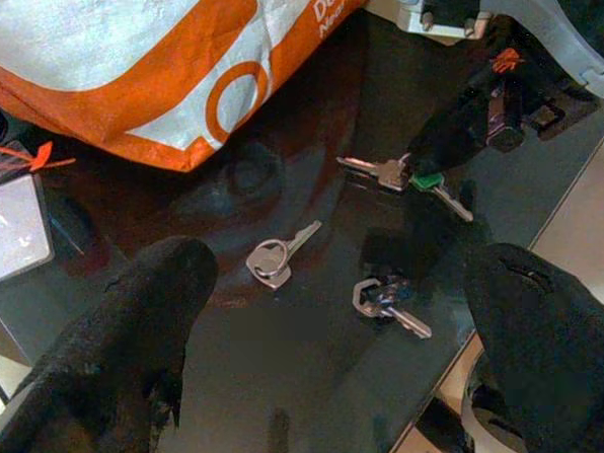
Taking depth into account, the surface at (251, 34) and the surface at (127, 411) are 0.246 meters apart.
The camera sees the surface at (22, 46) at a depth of 0.197 meters.
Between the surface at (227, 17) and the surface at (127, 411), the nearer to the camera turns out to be the surface at (127, 411).
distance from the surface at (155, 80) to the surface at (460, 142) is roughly 0.172 meters
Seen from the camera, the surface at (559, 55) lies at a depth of 0.155 meters.
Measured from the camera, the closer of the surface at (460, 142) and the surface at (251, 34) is the surface at (460, 142).
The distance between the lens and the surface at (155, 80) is 0.232 meters.
